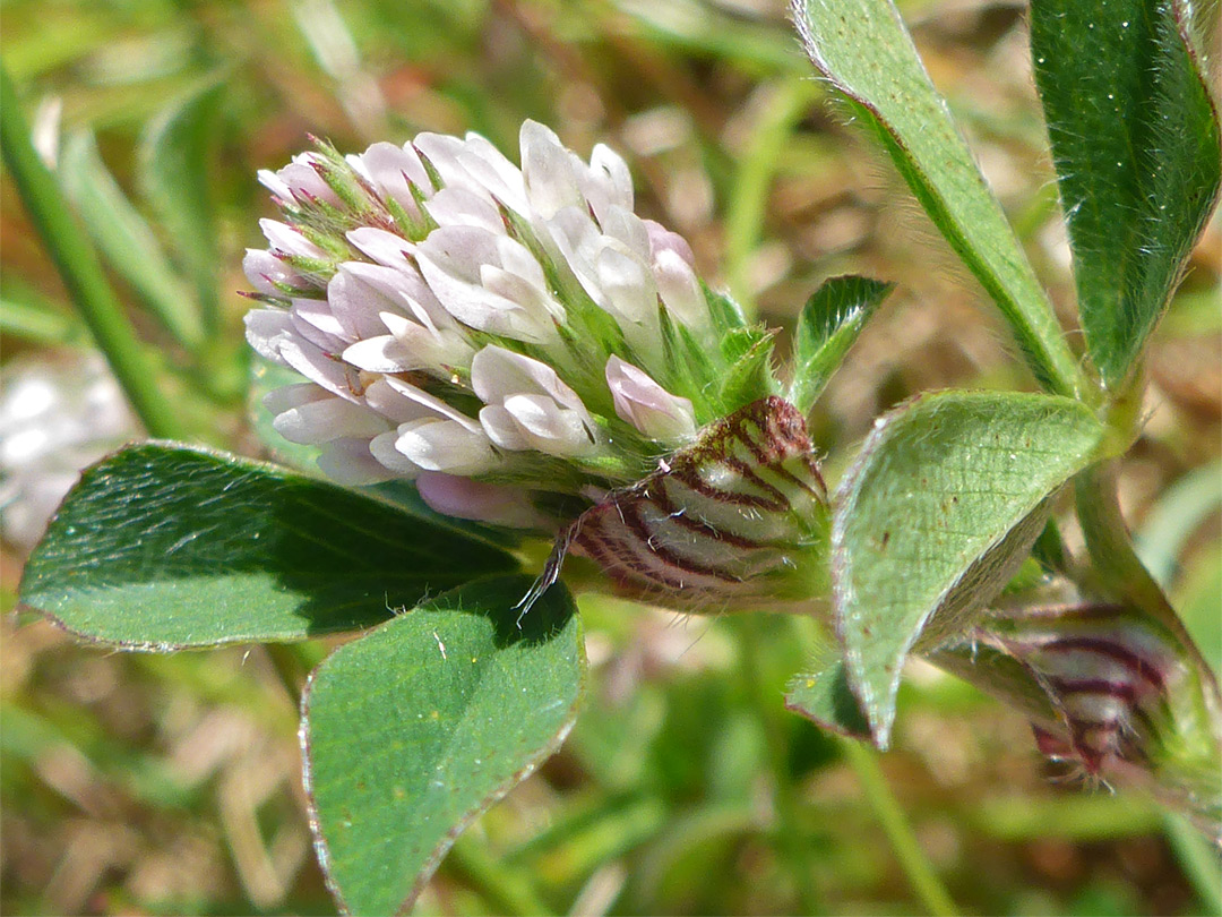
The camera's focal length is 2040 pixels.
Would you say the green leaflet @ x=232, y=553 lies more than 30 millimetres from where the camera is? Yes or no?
yes
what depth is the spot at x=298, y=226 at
roughly 51 millimetres
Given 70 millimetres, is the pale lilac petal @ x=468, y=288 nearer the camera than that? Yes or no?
yes
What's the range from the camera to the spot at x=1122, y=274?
roughly 55 millimetres
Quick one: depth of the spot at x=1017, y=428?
roughly 49 millimetres
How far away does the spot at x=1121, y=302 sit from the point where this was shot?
roughly 55 millimetres
